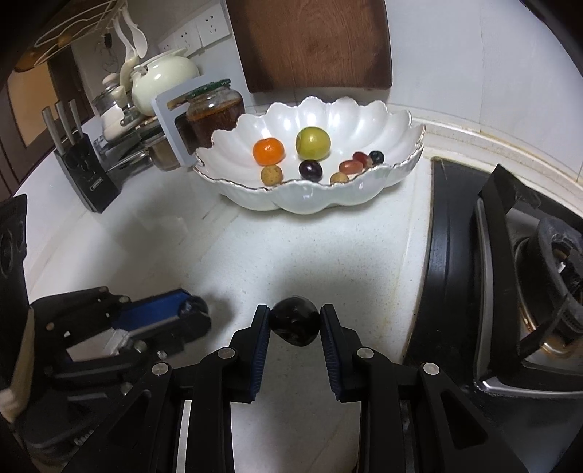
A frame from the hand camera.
From the spot at pixel (225, 386), how far is the spot at pixel (389, 259) (cm)?
Answer:
~16.2 centimeters
From where this photo was taken, how far away is the spot at pixel (482, 191) (cm)?
Answer:
Depth: 17.1 centimeters.
How far into the scene is the spot at pixel (389, 259), counting from the camera (cm)?
Answer:
About 18.1 centimeters.
Distance between the spot at pixel (364, 269) and the spot at pixel (447, 86) please
(in cm)
Answer:
32.0 centimeters or so.
Do you think the spot at pixel (447, 86) or the spot at pixel (225, 386) is closer to the camera?
Answer:
The spot at pixel (225, 386) is closest.
Depth of the spot at pixel (364, 269) from the viewer (cm)?
Answer:
18.0 centimeters, roughly.
In this picture, how far from the camera is the spot at pixel (330, 118) (cm)?
Answer:
Its depth is about 33.2 centimeters.
